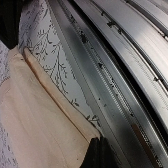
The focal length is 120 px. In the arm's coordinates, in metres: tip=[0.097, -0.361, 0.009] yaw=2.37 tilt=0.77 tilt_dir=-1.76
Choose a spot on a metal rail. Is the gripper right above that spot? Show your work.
Metal rail: at (145, 87)
Spot straight below the gripper: (101, 141)
Offset right in the image ≈ 0.040 m
Offset up in the image ≈ 0.045 m
Image right, in the arm's axes = (cos(yaw), sin(yaw)) = (cos(2.37), sin(2.37)) = (-0.717, 0.697)
Image up, in the arm's axes = (-sin(yaw), cos(yaw)) = (-0.697, -0.717)
Move = offset right × image right + offset up × image up = 0.040 × (-0.717, 0.697) + 0.045 × (-0.697, -0.717) = (-0.060, -0.004) m
New position = tip + move = (0.097, -0.361) + (-0.060, -0.004) = (0.037, -0.365) m
Distance to move = √((-0.060)² + (-0.004)²) = 0.060 m
Lined up (within 0.02 m)? 0.060 ≥ 0.02, so no
